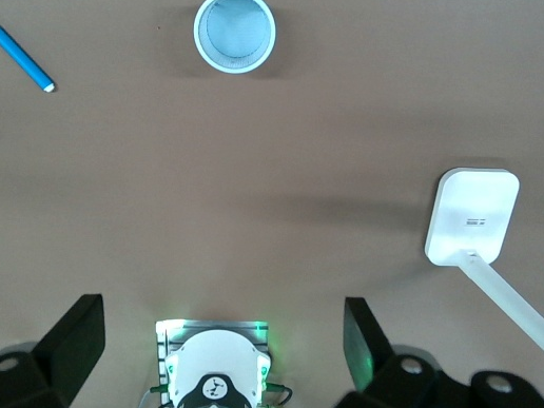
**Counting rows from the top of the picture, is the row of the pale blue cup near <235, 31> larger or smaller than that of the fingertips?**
Smaller.

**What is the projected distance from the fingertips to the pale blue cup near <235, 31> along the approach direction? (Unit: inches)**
About 15.5 in.

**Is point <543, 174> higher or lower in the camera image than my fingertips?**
Higher.

